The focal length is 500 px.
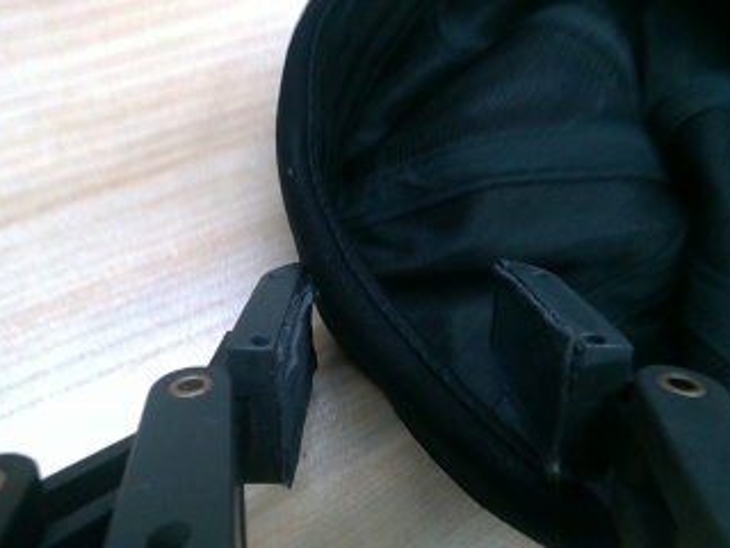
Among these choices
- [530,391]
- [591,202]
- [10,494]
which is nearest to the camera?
[10,494]

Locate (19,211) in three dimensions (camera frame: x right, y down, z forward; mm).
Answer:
(-92, -17, 128)

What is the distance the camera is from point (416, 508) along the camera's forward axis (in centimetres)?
11.5

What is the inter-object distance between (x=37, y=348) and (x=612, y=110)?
0.575 ft

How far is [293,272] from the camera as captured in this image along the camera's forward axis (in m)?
0.093

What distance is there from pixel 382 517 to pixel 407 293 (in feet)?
0.169

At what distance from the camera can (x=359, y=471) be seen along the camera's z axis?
0.116 metres

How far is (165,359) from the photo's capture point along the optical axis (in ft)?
0.390

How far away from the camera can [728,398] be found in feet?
0.208

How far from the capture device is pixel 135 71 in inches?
5.98

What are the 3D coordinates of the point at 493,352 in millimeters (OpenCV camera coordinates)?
(26, 16, 102)

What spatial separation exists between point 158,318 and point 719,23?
0.216 metres

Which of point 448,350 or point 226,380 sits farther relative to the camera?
point 448,350

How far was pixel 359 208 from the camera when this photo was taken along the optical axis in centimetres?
12.4

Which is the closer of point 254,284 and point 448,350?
point 448,350

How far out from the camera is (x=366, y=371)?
89mm

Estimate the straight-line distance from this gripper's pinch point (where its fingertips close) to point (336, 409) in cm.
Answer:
3.0

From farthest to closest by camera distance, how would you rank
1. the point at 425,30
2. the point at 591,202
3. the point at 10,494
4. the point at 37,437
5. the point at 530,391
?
the point at 425,30 > the point at 591,202 > the point at 37,437 > the point at 530,391 > the point at 10,494

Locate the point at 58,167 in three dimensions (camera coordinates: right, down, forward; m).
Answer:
(-0.085, -0.030, 0.135)

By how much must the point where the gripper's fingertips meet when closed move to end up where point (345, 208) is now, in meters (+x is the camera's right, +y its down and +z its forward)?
(-0.011, -0.024, 0.009)

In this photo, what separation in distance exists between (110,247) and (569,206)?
0.393 ft

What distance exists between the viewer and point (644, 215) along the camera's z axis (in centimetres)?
13.4

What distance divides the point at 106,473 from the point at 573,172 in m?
0.126

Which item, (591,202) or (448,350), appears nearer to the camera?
(448,350)

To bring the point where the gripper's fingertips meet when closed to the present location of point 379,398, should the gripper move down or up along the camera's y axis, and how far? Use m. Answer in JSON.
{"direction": "down", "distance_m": 0.023}

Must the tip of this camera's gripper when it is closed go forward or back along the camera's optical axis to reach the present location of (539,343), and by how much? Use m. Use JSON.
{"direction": "back", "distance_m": 0.032}

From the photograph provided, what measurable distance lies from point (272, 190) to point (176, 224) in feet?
0.093
